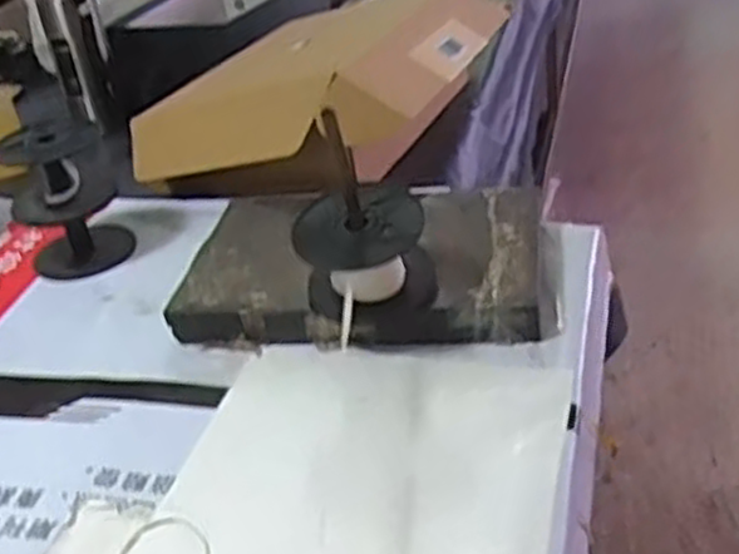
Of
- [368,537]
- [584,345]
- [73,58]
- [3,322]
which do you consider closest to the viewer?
[368,537]

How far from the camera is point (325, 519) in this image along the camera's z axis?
21.27 inches

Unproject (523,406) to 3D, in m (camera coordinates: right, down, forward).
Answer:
(0.104, 0.087, 0.602)

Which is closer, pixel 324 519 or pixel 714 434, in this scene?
pixel 324 519

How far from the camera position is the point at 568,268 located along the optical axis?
731 millimetres

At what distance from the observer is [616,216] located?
218.4 cm

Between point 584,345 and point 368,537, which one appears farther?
point 584,345

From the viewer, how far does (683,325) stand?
189.2 cm

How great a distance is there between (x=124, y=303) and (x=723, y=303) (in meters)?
1.50

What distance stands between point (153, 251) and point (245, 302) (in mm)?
194

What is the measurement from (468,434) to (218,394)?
0.19m

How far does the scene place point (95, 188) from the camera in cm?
82.0

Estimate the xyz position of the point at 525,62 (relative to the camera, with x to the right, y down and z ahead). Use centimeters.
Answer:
(23.8, -32.9, 136.9)

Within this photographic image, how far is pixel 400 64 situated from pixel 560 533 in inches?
21.28

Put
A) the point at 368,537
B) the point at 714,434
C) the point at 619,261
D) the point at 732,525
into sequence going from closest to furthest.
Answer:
the point at 368,537, the point at 732,525, the point at 714,434, the point at 619,261

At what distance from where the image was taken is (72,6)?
1138 millimetres

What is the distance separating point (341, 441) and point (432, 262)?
0.17m

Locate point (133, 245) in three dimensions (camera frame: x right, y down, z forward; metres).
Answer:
(-0.230, -0.031, 0.868)

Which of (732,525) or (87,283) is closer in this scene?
(87,283)

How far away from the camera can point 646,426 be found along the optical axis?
1656 mm

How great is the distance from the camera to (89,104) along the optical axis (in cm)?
119.5

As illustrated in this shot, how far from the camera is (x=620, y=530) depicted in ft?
4.88

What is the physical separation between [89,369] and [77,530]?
17.3 cm
